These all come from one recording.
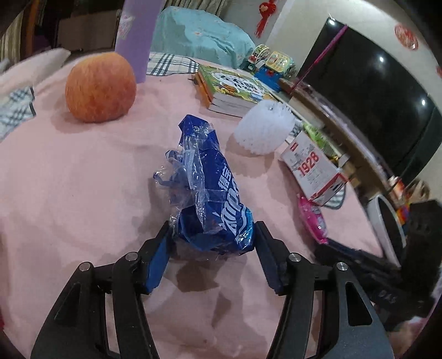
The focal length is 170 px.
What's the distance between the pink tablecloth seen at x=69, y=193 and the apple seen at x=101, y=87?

approx. 10.9 centimeters

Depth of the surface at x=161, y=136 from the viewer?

approx. 17.3 centimeters

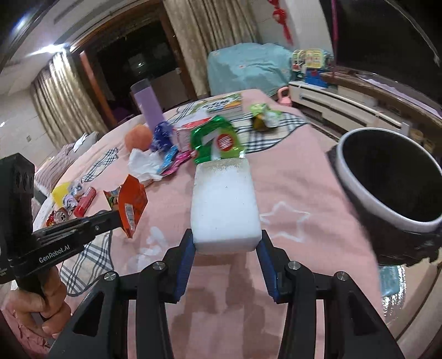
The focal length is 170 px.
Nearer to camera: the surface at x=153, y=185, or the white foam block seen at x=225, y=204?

the white foam block seen at x=225, y=204

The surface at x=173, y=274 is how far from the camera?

approx. 7.1 centimeters

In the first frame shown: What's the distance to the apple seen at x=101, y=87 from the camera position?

approx. 12.7 centimeters

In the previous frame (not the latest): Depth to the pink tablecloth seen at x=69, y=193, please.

approx. 10.0 centimeters

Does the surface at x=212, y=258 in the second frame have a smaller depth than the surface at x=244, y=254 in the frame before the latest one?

no

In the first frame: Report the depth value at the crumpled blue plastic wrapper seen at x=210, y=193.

approx. 9.6 centimeters

